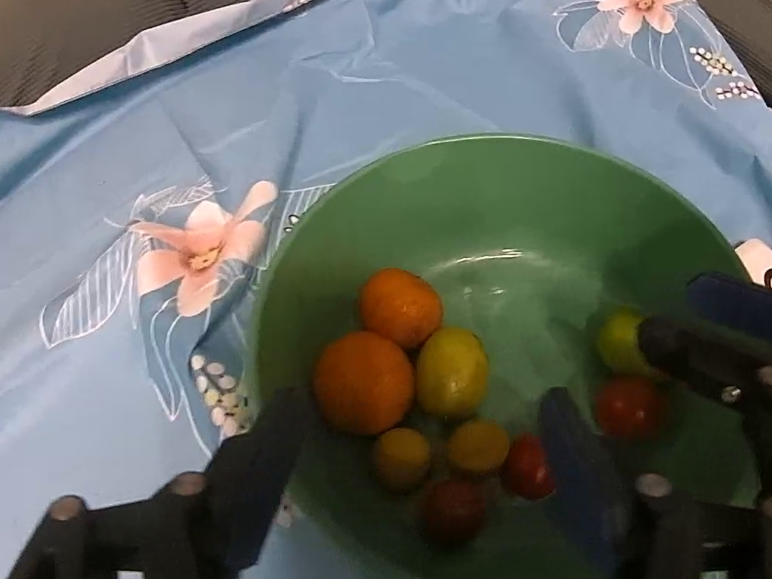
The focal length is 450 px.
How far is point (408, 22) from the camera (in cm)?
45.2
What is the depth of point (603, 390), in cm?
20.0
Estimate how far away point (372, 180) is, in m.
0.203
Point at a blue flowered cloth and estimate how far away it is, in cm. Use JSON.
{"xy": [115, 305], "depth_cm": 22.5}
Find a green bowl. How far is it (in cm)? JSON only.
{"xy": [535, 235], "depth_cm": 24.3}
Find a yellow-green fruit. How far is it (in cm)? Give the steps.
Location: (452, 362)
Edges: (449, 418), (455, 328)
Size in the image = √((455 − 449)² + (418 − 328)²) = 90 px
Actual size ≈ 4.0 cm
Distance = focal length × actual size / size in the image = 450 × 4.0 / 90 = 20.0 cm
